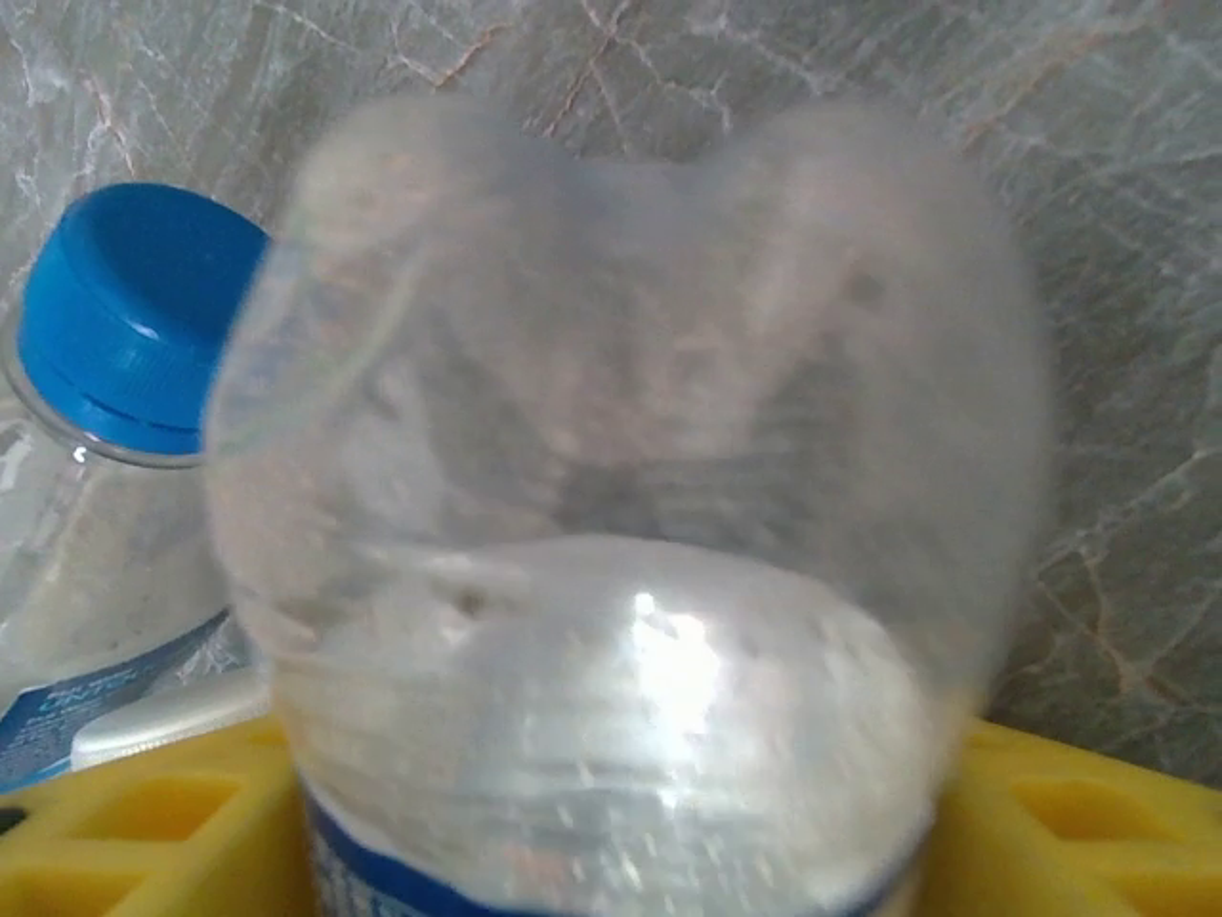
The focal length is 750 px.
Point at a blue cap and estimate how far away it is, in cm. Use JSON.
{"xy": [142, 272], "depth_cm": 8.4}
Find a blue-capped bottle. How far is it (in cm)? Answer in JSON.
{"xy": [111, 587], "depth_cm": 10.4}
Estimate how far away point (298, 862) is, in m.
0.070
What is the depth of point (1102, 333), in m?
0.073
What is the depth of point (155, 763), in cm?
7.2
